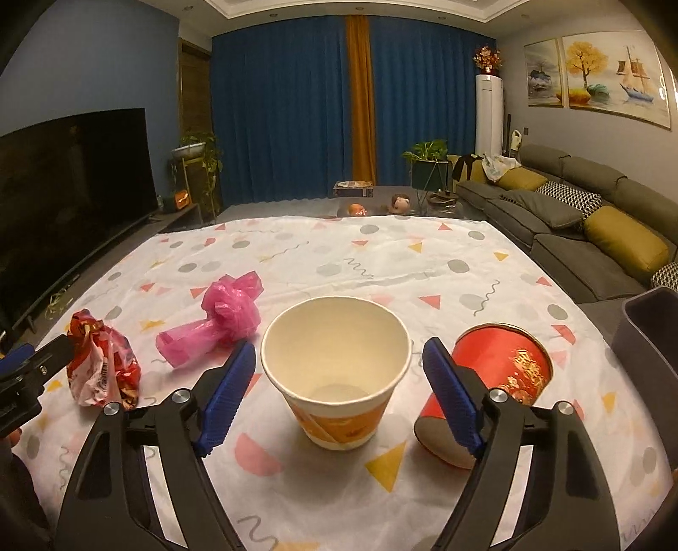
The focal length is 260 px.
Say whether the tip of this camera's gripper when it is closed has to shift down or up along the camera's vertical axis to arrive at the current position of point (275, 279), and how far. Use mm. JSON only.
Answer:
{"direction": "up", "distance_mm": 33}

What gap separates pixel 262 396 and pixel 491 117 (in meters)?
3.371

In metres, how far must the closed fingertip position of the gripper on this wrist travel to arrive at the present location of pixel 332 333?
0.025

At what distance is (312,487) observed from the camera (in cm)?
11.8

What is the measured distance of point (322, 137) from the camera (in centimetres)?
275.5

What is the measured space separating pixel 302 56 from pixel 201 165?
5.960 feet

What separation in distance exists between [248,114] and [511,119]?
3.220 metres

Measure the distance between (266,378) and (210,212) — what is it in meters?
2.367

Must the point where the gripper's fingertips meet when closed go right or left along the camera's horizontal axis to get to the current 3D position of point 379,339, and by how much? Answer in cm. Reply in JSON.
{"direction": "right", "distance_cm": 2.2}

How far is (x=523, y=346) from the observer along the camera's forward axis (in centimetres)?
13.2

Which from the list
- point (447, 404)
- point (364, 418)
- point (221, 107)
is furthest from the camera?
point (221, 107)

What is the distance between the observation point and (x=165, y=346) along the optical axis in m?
0.177

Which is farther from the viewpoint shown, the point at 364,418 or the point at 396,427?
the point at 396,427

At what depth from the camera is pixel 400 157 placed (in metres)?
2.863

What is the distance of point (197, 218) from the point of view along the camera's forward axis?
6.207 ft

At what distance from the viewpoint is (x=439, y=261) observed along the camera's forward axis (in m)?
0.346

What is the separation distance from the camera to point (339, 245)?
0.401 m

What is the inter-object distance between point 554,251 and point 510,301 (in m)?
1.196

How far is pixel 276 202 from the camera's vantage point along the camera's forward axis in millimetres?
3082

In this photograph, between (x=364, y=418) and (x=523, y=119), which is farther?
(x=523, y=119)

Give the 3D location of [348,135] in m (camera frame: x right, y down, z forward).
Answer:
(0.132, -1.649, 2.752)

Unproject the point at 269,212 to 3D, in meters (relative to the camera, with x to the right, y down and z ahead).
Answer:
(-0.753, -0.714, 2.762)

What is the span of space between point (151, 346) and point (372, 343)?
0.228m

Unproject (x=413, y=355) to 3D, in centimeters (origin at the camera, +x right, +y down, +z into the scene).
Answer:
(6.5, 6.6, 20.9)

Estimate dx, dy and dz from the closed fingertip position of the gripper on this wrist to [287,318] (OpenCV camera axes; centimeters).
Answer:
(-2.8, -1.4, 1.1)

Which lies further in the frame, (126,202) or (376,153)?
(376,153)

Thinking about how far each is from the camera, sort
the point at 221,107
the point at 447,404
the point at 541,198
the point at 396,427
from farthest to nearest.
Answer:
the point at 221,107 → the point at 541,198 → the point at 396,427 → the point at 447,404
